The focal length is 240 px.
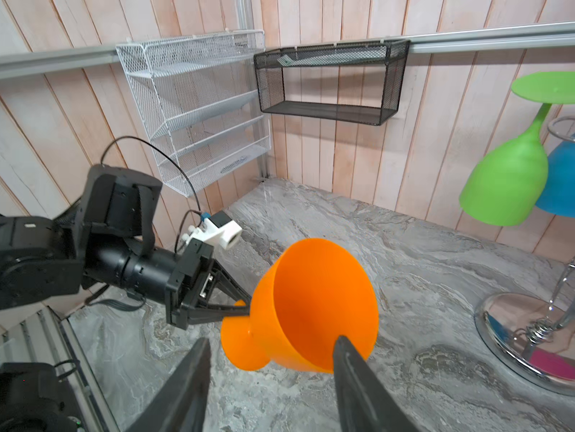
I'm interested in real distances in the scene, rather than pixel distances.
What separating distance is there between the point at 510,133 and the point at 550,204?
0.672 feet

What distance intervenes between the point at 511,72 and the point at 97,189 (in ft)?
2.254

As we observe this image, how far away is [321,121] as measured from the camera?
737 mm

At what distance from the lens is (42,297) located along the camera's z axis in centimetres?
21.1

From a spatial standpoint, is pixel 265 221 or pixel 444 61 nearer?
pixel 444 61

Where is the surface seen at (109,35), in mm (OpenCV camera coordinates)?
(-367, -350, 466)

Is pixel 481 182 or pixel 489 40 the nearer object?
pixel 481 182

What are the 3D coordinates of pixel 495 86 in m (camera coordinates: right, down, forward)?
(0.401, -0.235, 0.493)

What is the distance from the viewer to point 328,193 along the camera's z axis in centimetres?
79.3

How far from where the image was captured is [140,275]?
0.257 m

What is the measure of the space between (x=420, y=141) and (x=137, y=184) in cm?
62.0

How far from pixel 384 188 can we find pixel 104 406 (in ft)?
2.470

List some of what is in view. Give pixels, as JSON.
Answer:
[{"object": "orange wine glass", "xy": [316, 298]}]

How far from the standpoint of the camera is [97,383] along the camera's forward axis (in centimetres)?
38.6

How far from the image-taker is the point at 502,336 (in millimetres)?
401

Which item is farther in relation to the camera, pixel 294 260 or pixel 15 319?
pixel 15 319

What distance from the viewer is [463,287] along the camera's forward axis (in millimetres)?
495

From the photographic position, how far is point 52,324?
478 mm
